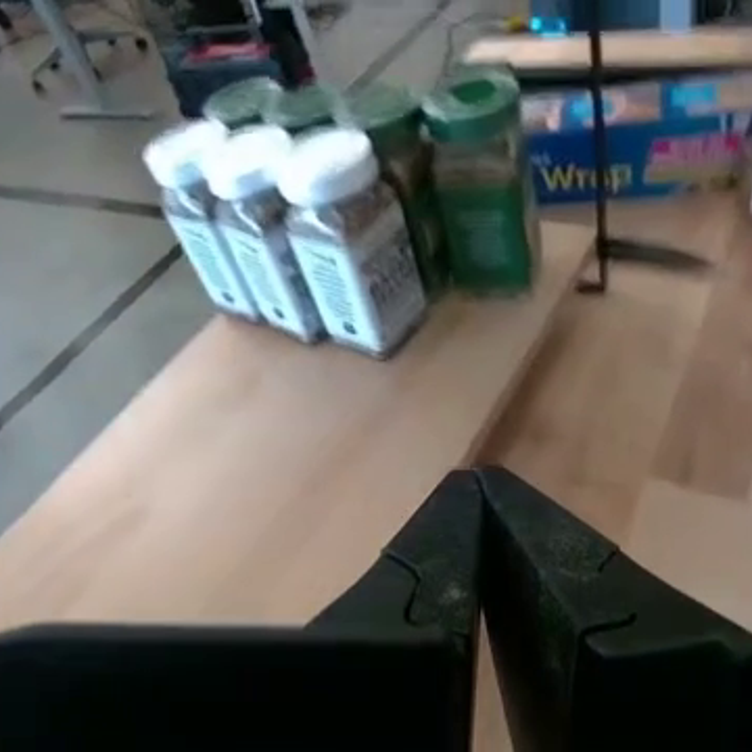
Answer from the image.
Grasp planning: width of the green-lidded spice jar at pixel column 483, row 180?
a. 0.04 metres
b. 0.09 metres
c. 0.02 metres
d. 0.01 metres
a.
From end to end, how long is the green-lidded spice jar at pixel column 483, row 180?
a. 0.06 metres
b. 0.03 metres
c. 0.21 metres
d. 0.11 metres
d.
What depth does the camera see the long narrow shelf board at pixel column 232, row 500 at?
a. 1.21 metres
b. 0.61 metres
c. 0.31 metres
c.
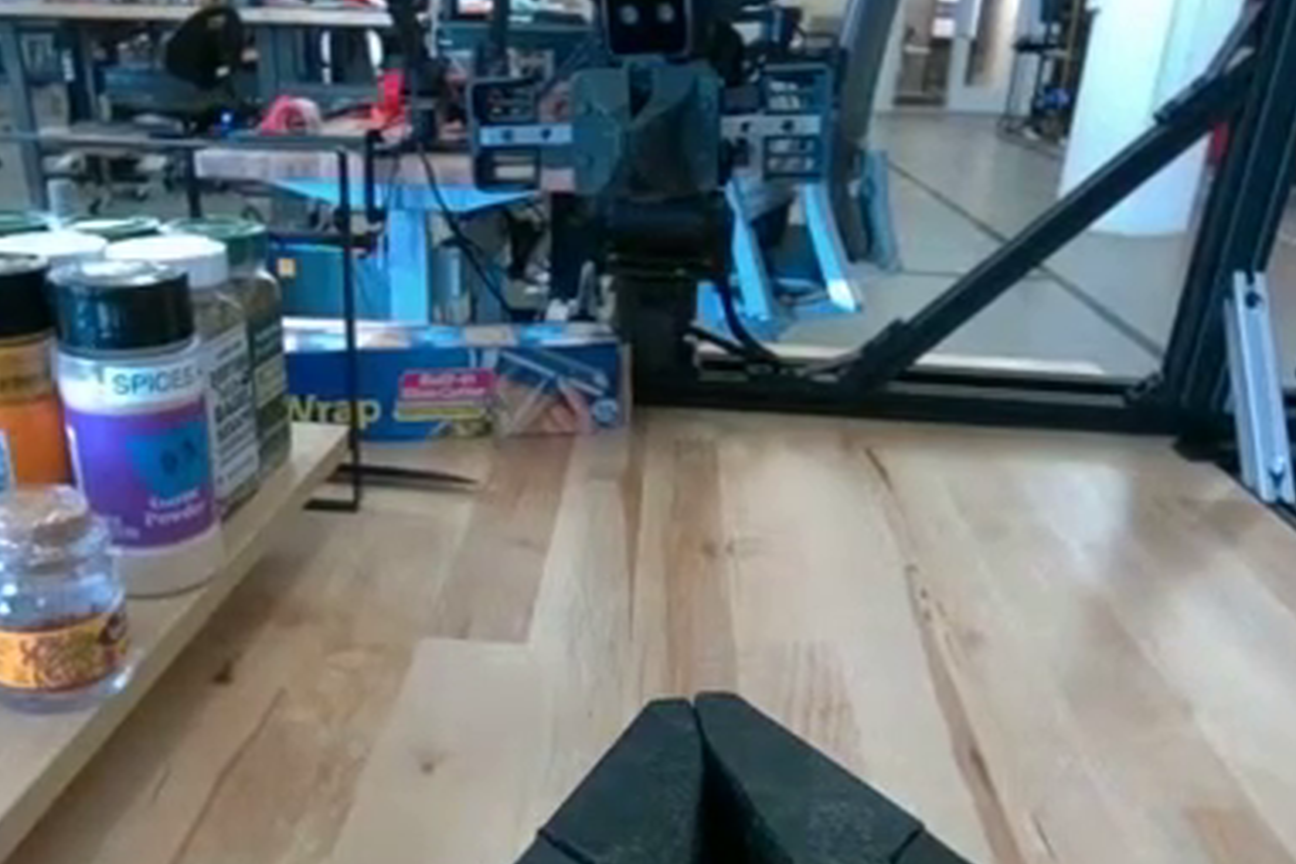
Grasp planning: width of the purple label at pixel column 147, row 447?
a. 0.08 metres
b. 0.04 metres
b.
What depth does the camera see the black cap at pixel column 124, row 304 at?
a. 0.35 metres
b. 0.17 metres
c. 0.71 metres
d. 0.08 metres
a.
